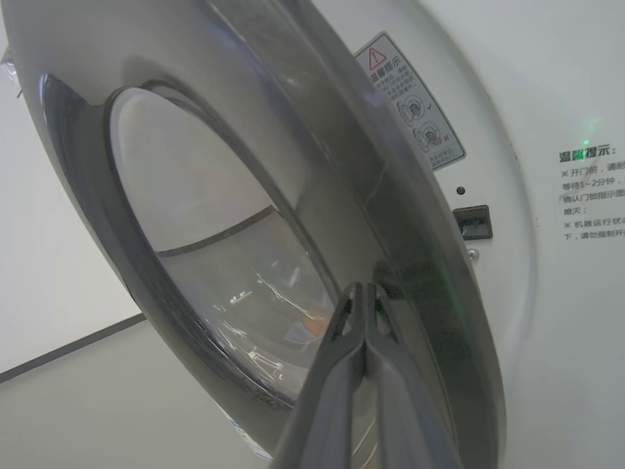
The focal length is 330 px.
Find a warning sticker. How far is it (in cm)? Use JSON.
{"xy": [390, 72], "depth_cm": 16.1}
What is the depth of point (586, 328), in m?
0.160
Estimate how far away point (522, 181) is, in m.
0.146
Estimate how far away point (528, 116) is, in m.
0.134
